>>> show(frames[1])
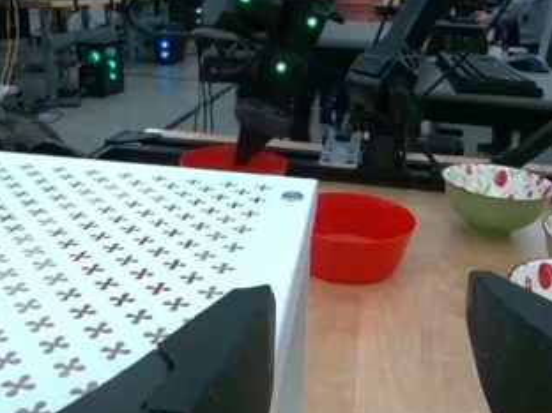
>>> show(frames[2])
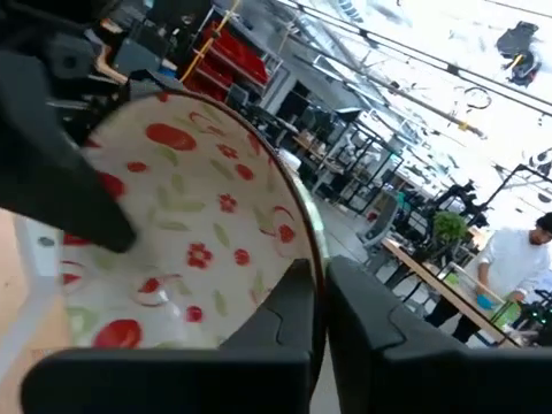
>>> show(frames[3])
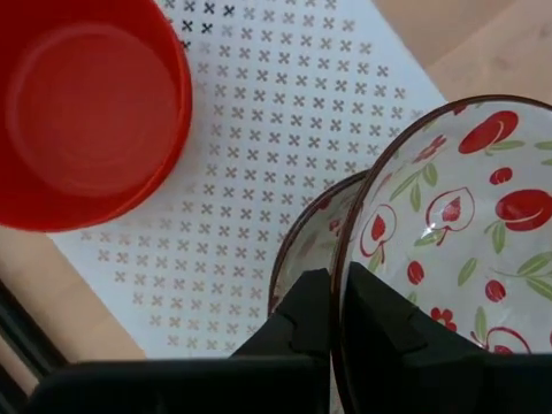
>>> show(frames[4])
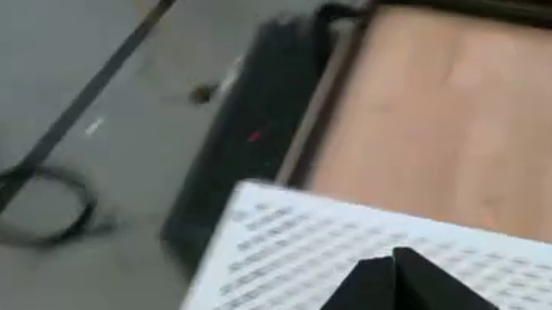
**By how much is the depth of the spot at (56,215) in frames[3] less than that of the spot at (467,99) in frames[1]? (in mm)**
851

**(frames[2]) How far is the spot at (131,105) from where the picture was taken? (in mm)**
135

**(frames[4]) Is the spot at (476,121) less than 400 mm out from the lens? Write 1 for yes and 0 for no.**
0

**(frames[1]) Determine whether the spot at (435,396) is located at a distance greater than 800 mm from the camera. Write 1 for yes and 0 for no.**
0

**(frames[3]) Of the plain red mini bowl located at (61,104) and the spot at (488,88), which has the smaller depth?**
plain red mini bowl located at (61,104)

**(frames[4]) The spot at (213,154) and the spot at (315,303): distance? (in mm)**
669

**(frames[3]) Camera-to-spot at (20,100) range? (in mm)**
205

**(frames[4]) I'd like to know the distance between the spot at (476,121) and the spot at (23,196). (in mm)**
1516

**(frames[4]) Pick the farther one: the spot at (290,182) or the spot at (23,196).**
spot at (23,196)

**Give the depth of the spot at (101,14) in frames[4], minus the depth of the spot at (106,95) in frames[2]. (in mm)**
2114

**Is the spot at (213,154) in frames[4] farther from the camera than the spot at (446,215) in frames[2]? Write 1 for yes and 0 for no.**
0

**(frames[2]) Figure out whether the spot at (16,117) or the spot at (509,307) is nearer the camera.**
spot at (16,117)

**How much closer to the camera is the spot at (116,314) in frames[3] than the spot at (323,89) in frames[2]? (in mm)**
5172

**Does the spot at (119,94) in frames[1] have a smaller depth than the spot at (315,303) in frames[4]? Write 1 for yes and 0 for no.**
0

